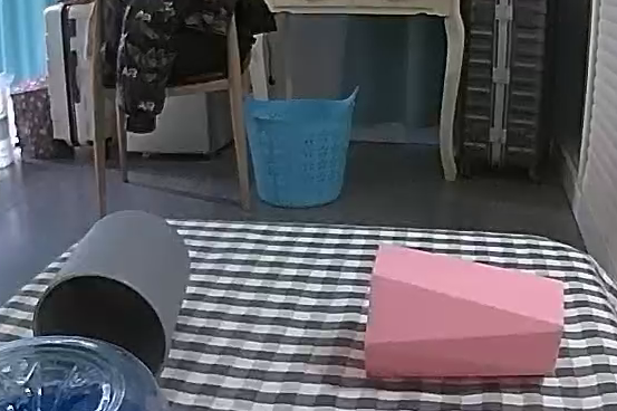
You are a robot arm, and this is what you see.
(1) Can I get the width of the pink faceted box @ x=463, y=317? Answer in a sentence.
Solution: The breadth of the pink faceted box @ x=463, y=317 is about 6.3 cm.
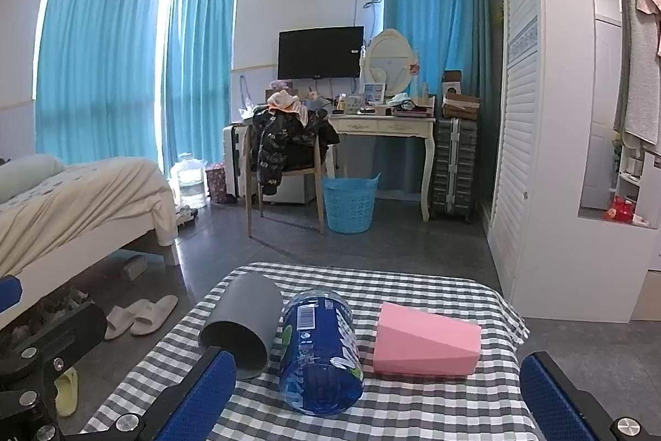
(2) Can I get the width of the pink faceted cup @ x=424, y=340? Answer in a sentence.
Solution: The breadth of the pink faceted cup @ x=424, y=340 is about 6.2 cm.
